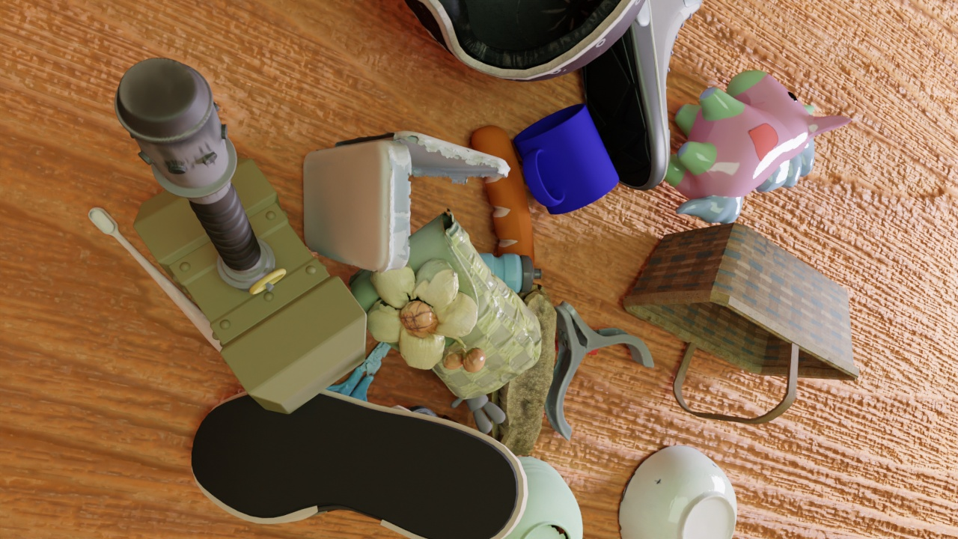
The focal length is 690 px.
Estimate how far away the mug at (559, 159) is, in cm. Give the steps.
Edge pixels: (543, 117), (585, 206)
Real span across the view ≈ 9.8 cm
Span in the image = √((585 − 543)² + (206 − 117)²) = 98 px
Distance from the camera = focal length × real span ÷ span in the image = 690 × 9.8 ÷ 98 = 69.0 cm
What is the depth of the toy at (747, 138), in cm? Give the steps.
Edge pixels: (678, 214), (840, 115)
Real span across the view ≈ 21.5 cm
Span in the image = √((840 − 678)² + (214 − 115)²) = 190 px
Distance from the camera = focal length × real span ÷ span in the image = 690 × 21.5 ÷ 190 = 78.1 cm
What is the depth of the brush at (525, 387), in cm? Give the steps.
Edge pixels: (543, 288), (508, 448)
Real span across the view ≈ 16.9 cm
Span in the image = √((543 − 508)² + (448 − 288)²) = 164 px
Distance from the camera = focal length × real span ÷ span in the image = 690 × 16.9 ÷ 164 = 71.1 cm
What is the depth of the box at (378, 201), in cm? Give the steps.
Edge pixels: (302, 174), (508, 174)
Real span across the view ≈ 16.6 cm
Span in the image = 508 − 302 = 206 px
Distance from the camera = focal length × real span ÷ span in the image = 690 × 16.6 ÷ 206 = 55.6 cm
